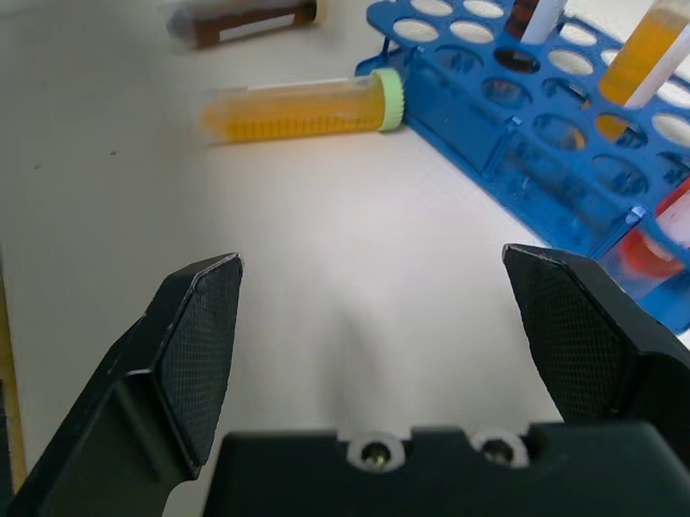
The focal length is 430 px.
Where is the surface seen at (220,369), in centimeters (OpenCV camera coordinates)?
(-2.4, 2.2, 8.5)

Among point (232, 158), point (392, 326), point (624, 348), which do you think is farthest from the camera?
point (232, 158)

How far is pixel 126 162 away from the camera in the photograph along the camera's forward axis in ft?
0.711

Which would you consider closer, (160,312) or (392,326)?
(160,312)

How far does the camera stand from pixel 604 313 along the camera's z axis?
68mm

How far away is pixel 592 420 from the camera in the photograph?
6.9 centimetres

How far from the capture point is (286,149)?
23.7cm

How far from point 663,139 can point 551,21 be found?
94 mm

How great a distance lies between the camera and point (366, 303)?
19.1cm

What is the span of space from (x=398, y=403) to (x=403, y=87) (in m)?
0.180

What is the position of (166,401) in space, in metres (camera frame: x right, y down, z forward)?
(-0.025, 0.021, 0.062)

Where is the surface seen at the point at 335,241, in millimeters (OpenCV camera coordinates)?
(-2, -8, 207)

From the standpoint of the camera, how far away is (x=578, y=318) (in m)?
0.073

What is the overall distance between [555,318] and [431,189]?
16.5cm

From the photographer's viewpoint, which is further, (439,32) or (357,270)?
(439,32)

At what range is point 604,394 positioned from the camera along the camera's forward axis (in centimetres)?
6.7

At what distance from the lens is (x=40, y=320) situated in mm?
170

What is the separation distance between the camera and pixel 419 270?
0.205m

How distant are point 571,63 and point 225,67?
0.215m

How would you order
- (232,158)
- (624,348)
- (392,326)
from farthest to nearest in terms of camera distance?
1. (232,158)
2. (392,326)
3. (624,348)

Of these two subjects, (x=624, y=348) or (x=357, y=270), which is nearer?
(x=624, y=348)

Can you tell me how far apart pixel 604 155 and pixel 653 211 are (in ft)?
0.121
